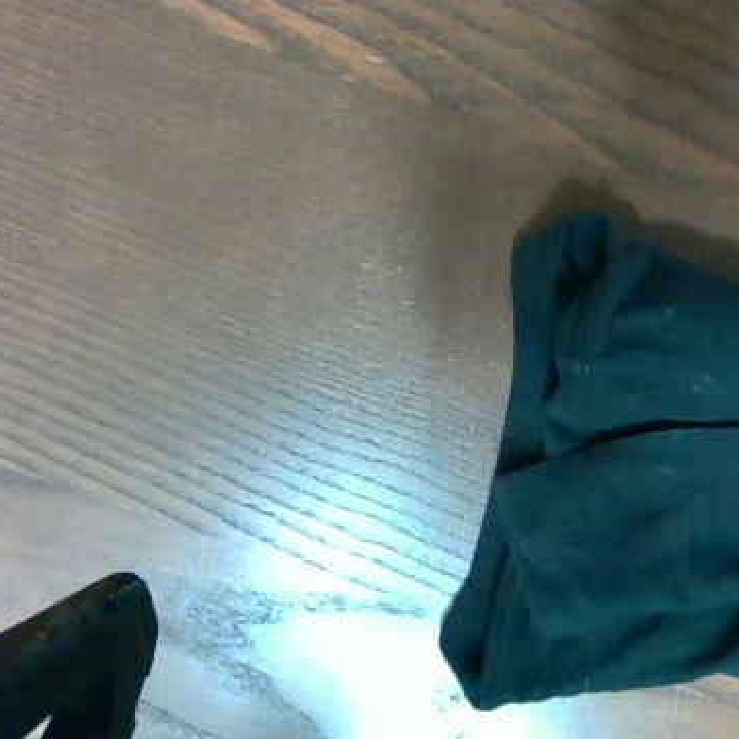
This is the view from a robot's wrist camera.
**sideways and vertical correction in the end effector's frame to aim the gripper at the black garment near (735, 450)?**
9.9 cm to the right / 6.3 cm down

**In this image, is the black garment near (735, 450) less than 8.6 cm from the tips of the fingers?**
nope

